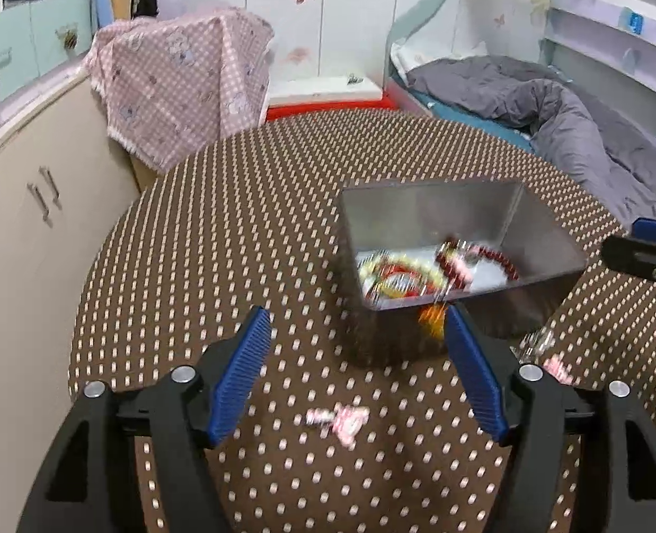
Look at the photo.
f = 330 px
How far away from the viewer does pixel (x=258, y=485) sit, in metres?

0.142m

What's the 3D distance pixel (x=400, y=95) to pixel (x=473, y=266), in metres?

1.497m

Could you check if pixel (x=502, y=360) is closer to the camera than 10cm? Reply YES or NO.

YES

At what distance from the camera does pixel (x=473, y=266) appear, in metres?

0.240m

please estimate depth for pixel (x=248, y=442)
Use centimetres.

15.9cm

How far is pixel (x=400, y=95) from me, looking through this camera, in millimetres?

1447mm

